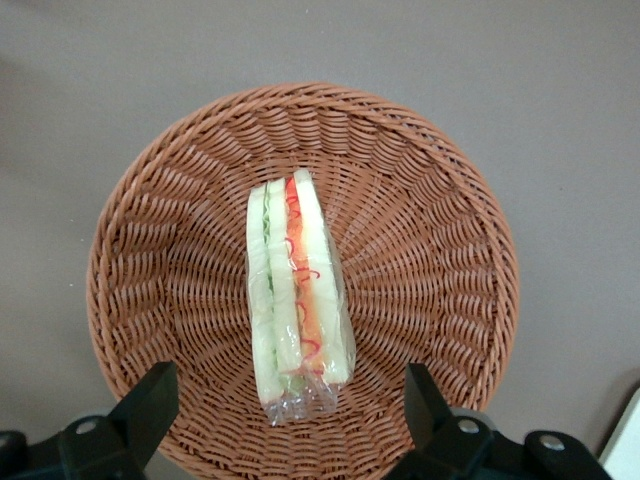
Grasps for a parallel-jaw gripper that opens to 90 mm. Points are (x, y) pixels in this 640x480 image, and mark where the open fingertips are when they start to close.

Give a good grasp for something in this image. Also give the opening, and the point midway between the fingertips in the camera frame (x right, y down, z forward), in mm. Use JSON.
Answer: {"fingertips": [[230, 296], [353, 266]], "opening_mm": 74, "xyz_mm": [-18, 21, 226]}

